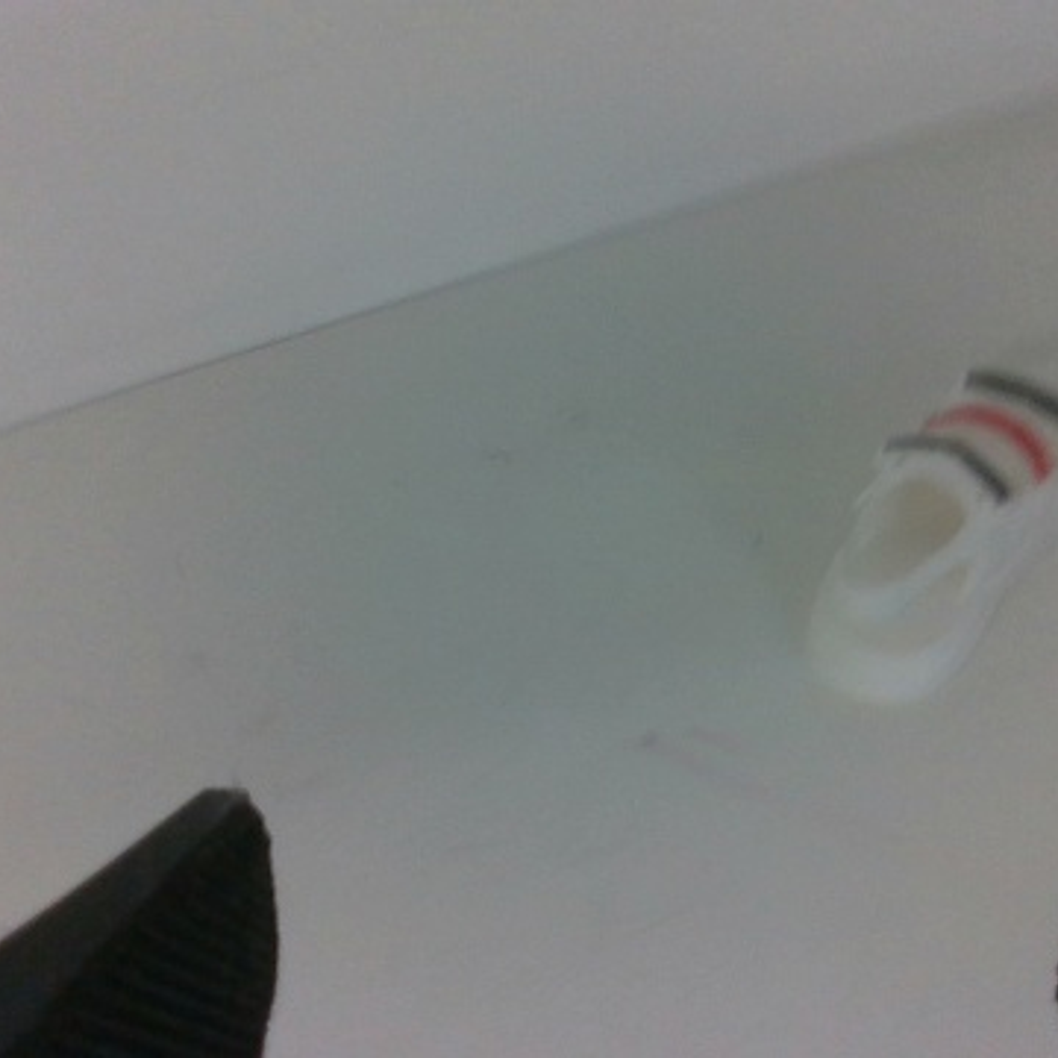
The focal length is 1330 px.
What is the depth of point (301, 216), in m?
0.530
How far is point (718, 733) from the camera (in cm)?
42.2
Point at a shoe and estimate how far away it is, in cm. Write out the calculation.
Location: (994, 483)
Edges: (880, 455), (1013, 575)
Size in pixels = √((1013 - 880)² + (575 - 455)²) = 179 px
Real size ≈ 5.7 cm
Depth = focal length · real size / size in pixels = 1330 · 5.7 / 179 = 42.4 cm
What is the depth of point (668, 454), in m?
0.484
